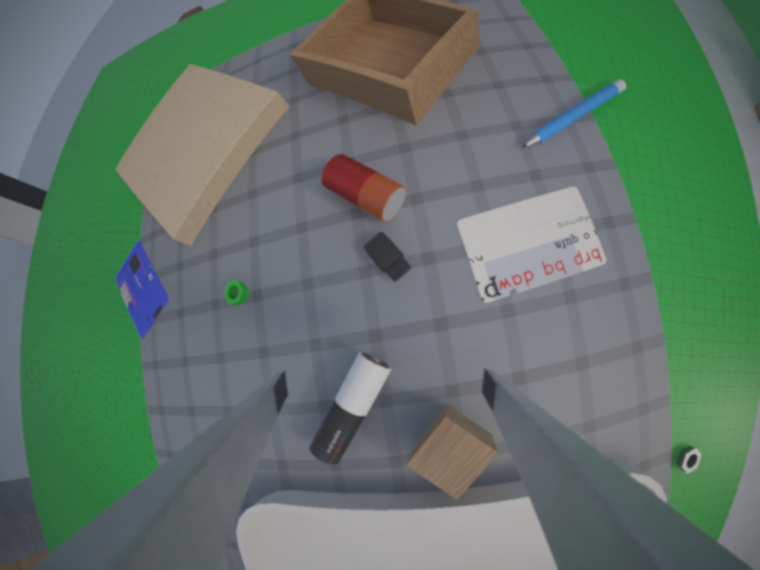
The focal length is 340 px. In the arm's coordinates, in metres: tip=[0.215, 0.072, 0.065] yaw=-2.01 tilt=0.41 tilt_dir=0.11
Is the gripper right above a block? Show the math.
Block: at (453, 453)
Going straight down, the gripper lands at: (410, 368)
Gap right in the image: about 0.026 m
Gap up in the image: about -0.042 m
Image right, in the arm's axes = (cos(yaw), sin(yaw)) = (cos(-2.01), sin(-2.01)) = (-0.425, -0.905)
Image up, in the arm's axes = (-sin(yaw), cos(yaw)) = (0.905, -0.425)
Move = gap right * image right + gap up * image up = 0.026 * (-0.425, -0.905) + (-0.042) * (0.905, -0.425) = (-0.049, -0.006) m
Target = tip + move = (0.215, 0.072) + (-0.049, -0.006) = (0.166, 0.066) m
Length of the move = sqrt((-0.049)^2 + (-0.006)^2) = 0.049 m
Lined up (within 0.02 m)? 0.049 >= 0.02, so no
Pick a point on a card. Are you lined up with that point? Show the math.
Card: at (530, 244)
Going straight down, the gripper lands at: (410, 368)
Gap right in the image: about 0.076 m
Gap up in the image: about 0.072 m
Image right, in the arm's axes = (cos(yaw), sin(yaw)) = (cos(-2.01), sin(-2.01)) = (-0.425, -0.905)
Image up, in the arm's axes = (-sin(yaw), cos(yaw)) = (0.905, -0.425)
Move = gap right * image right + gap up * image up = 0.076 * (-0.425, -0.905) + 0.072 * (0.905, -0.425) = (0.033, -0.099) m
Target = tip + move = (0.215, 0.072) + (0.033, -0.099) = (0.248, -0.027) m
Length of the move = sqrt(0.033^2 + (-0.099)^2) = 0.104 m
Lined up (within 0.02 m)? 0.104 >= 0.02, so no
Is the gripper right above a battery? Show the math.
Battery: at (349, 407)
Going straight down, the gripper lands at: (410, 368)
Gap right in the image: about -0.032 m
Gap up in the image: about -0.022 m
Image right, in the arm's axes = (cos(yaw), sin(yaw)) = (cos(-2.01), sin(-2.01)) = (-0.425, -0.905)
Image up, in the arm's axes = (-sin(yaw), cos(yaw)) = (0.905, -0.425)
Move = gap right * image right + gap up * image up = -0.032 * (-0.425, -0.905) + (-0.022) * (0.905, -0.425) = (-0.006, 0.038) m
Target = tip + move = (0.215, 0.072) + (-0.006, 0.038) = (0.209, 0.110) m
Length of the move = sqrt((-0.006)^2 + 0.038^2) = 0.038 m
Lined up (within 0.02 m)? 0.038 >= 0.02, so no
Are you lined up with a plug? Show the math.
Plug: at (387, 257)
Going straight down, the gripper lands at: (410, 368)
Gap right in the image: about -0.011 m
Gap up in the image: about 0.066 m
Image right, in the arm's axes = (cos(yaw), sin(yaw)) = (cos(-2.01), sin(-2.01)) = (-0.425, -0.905)
Image up, in the arm's axes = (-sin(yaw), cos(yaw)) = (0.905, -0.425)
Move = gap right * image right + gap up * image up = -0.011 * (-0.425, -0.905) + 0.066 * (0.905, -0.425) = (0.064, -0.018) m
Target = tip + move = (0.215, 0.072) + (0.064, -0.018) = (0.279, 0.054) m
Length of the move = sqrt(0.064^2 + (-0.018)^2) = 0.066 m
Lined up (within 0.02 m)? 0.066 >= 0.02, so no
